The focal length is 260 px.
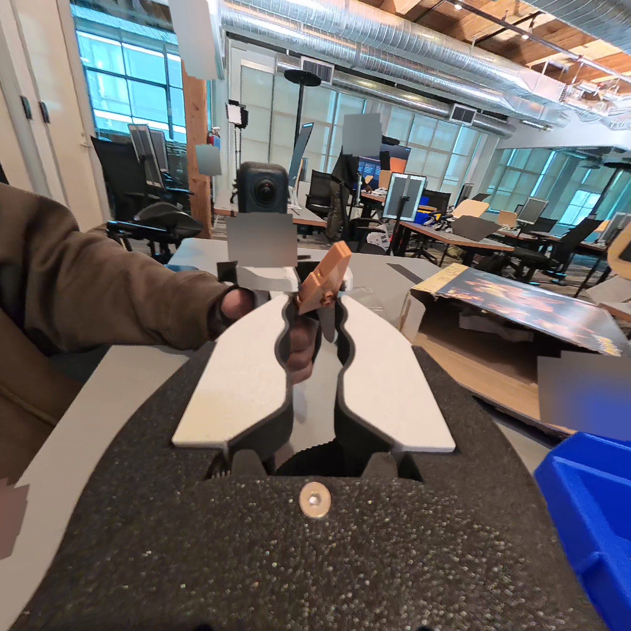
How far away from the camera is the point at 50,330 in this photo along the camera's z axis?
0.937 feet

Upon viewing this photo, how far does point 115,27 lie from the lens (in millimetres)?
3842

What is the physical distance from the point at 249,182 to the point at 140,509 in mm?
233

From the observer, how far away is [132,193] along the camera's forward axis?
1799 millimetres

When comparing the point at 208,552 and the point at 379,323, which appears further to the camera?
the point at 379,323

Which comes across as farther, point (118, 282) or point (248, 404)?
point (118, 282)

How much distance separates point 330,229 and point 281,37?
2977 millimetres

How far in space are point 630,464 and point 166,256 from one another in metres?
0.736

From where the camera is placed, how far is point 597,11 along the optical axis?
2250mm

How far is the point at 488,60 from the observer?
408.7 cm

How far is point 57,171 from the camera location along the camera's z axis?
2.486 meters

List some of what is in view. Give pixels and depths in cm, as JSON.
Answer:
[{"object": "torn cardboard box", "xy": [495, 327], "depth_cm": 46.2}, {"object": "grey table", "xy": [379, 269], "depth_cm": 71.4}]

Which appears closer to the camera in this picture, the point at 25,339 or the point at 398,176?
the point at 25,339

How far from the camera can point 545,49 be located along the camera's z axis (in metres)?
3.984

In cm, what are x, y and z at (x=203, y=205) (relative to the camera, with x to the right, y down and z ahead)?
(-114.1, -111.7, 269.1)

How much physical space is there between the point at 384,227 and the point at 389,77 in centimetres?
387.5

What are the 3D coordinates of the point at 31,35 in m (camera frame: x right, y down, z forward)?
(-2.369, -2.328, 2.205)

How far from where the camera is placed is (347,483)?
5.2 cm
